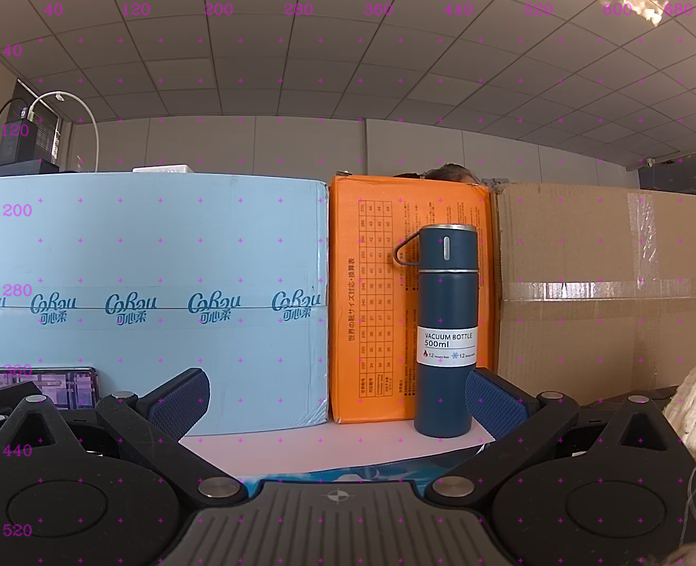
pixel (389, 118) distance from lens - 426 cm
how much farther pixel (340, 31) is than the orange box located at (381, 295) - 207 cm
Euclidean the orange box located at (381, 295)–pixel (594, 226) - 29 cm
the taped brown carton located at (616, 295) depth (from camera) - 42 cm
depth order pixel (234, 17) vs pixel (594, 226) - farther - Pixel (234, 17)
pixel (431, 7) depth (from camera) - 219 cm
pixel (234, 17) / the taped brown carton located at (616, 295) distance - 286 cm
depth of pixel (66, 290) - 33 cm
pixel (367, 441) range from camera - 40 cm
